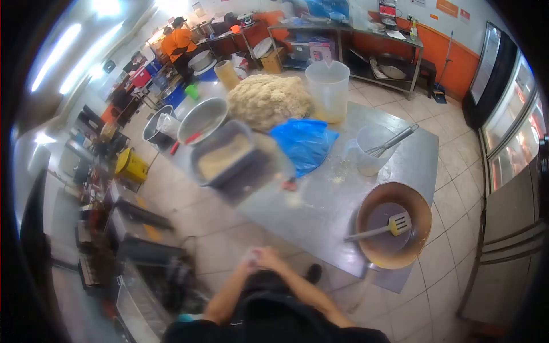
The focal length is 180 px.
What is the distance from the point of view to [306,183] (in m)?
0.728

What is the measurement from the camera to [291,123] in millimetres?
689

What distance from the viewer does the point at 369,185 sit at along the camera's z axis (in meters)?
0.670

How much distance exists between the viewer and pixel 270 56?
237.8 cm

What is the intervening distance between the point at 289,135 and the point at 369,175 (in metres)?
0.377

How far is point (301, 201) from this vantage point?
27.84 inches

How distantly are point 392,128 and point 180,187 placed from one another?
218.0cm

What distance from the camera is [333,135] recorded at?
0.775 meters

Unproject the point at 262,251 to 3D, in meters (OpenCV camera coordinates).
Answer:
(-0.077, 0.272, 0.615)

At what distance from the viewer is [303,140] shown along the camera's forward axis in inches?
26.71

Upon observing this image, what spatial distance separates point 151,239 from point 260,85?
211.6cm

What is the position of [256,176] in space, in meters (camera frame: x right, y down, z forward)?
(-0.122, -0.007, 0.789)

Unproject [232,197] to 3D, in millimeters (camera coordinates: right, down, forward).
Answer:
(-243, 91, 806)

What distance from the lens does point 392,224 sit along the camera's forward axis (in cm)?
54.9

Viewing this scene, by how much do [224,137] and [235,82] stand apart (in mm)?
324

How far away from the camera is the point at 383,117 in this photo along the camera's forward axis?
0.798 m
